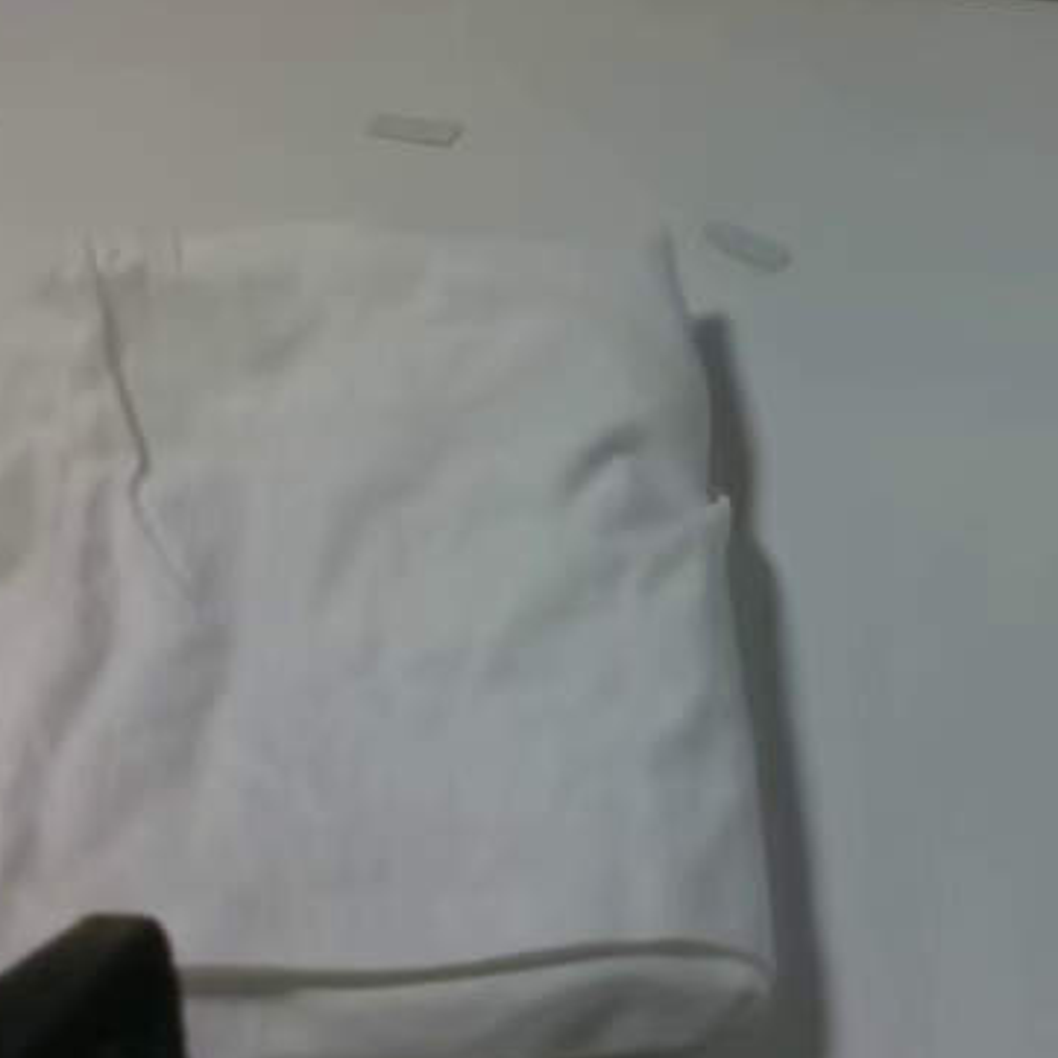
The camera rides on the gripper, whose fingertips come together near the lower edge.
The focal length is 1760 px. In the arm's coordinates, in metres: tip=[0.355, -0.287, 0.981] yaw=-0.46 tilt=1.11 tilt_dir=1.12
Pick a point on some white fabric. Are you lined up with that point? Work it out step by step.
White fabric: at (294, 599)
Going straight down, the gripper lands: below the image
Offset right in the image ≈ -0.126 m
Offset up in the image ≈ 0.219 m
Image right, in the arm's axes = (cos(yaw), sin(yaw)) = (cos(-0.46), sin(-0.46)) = (0.896, -0.444)
Image up, in the arm's axes = (-sin(yaw), cos(yaw)) = (0.444, 0.896)
Move = offset right * image right + offset up * image up = -0.126 * (0.896, -0.444) + 0.219 * (0.444, 0.896) = (-0.016, 0.252) m
Goal = tip + move = (0.355, -0.287) + (-0.016, 0.252) = (0.339, -0.035) m
Length of the move = sqrt((-0.016)^2 + 0.252^2) = 0.253 m
Lined up (within 0.02 m)? 0.253 >= 0.02, so no
